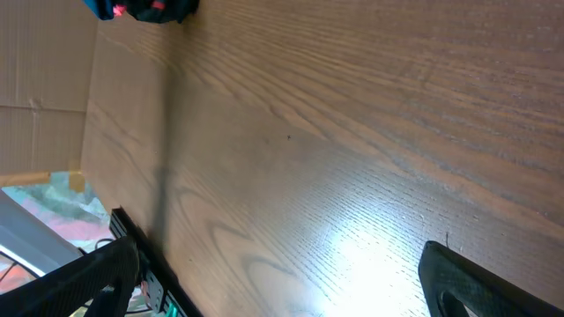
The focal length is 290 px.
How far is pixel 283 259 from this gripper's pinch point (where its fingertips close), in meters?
0.31

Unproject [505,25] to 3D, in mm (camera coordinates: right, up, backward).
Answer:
(184, 107, -230)

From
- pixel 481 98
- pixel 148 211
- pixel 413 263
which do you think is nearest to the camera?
pixel 481 98

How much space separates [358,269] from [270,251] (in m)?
0.13

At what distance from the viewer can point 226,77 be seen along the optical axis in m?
0.46

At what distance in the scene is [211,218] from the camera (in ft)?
1.60

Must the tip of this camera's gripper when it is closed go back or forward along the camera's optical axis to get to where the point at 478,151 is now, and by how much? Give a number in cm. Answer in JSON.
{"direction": "forward", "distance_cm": 14.8}

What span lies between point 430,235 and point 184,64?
0.48m

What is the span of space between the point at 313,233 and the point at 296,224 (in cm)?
2.7

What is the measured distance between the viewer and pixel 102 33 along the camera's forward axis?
81.2 cm

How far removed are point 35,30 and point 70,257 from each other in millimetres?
645

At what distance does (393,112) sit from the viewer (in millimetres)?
290

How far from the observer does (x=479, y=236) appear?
24.3 centimetres

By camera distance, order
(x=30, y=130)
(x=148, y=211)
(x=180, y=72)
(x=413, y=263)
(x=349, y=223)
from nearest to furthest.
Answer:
(x=413, y=263), (x=349, y=223), (x=180, y=72), (x=148, y=211), (x=30, y=130)

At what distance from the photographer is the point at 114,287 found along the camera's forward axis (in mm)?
83

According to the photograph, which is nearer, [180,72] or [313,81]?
[313,81]

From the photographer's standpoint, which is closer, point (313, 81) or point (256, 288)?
point (313, 81)

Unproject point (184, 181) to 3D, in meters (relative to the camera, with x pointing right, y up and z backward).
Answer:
(-0.179, -0.046, -0.539)

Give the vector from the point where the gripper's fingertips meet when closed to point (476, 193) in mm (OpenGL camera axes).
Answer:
(170, 4, -150)

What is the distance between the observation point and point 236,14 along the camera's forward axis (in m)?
0.44

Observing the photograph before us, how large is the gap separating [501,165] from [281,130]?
0.784 ft

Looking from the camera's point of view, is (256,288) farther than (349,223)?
Yes

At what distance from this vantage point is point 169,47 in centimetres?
57.0

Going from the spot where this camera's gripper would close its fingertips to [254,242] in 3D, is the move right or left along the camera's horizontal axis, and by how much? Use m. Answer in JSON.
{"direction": "left", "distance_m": 0.037}

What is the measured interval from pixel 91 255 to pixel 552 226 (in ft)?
0.96

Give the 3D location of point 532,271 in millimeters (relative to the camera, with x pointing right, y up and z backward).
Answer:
(198, -90, -222)

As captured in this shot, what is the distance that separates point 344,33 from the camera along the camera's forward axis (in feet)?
1.06
